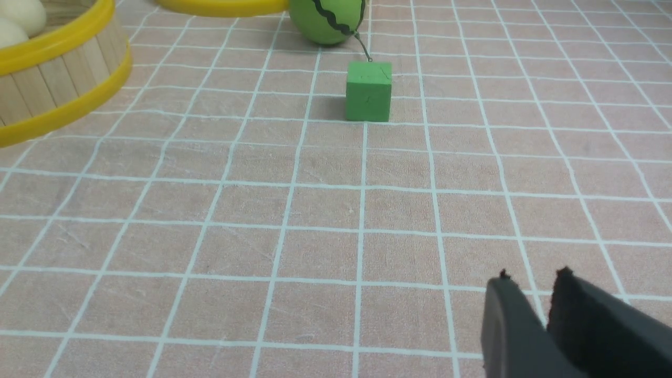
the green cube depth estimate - 0.370 metres.
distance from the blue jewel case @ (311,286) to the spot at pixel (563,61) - Not visible.
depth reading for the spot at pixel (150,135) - 0.371 metres.
